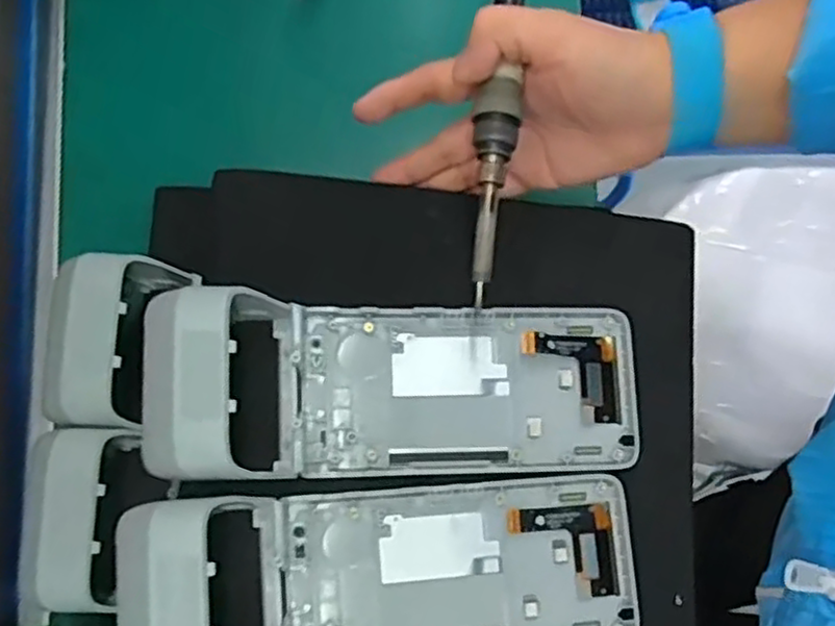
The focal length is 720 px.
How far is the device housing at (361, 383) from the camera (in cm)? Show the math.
Endpoints: (142, 383), (635, 383)
Physical size ≈ 23.0 cm
Size in pixels = 635 - 142 = 493 px
Distance = focal length × physical size / size in pixels = 720 × 23.0 / 493 = 33.6 cm
